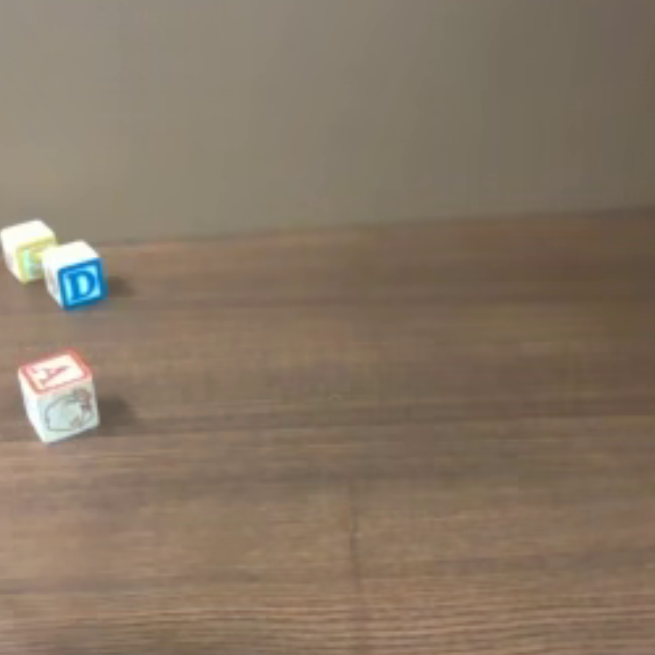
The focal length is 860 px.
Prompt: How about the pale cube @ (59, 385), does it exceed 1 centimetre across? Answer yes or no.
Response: yes

